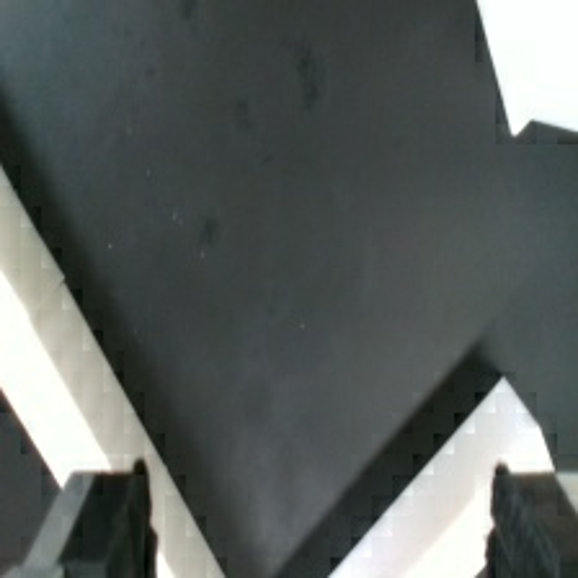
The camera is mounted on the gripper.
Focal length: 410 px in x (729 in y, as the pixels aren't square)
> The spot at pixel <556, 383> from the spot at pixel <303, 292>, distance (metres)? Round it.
0.13 m.
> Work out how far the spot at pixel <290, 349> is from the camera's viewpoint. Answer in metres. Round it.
0.20 m.
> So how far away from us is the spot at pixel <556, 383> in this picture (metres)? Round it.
0.21 m.
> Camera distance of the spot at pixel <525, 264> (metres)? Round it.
0.20 m.
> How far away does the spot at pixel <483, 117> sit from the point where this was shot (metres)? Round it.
0.19 m.
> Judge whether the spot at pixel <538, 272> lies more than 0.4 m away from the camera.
No.
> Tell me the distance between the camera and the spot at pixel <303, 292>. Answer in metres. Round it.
0.19 m.
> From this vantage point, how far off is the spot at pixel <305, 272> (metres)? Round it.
0.19 m.
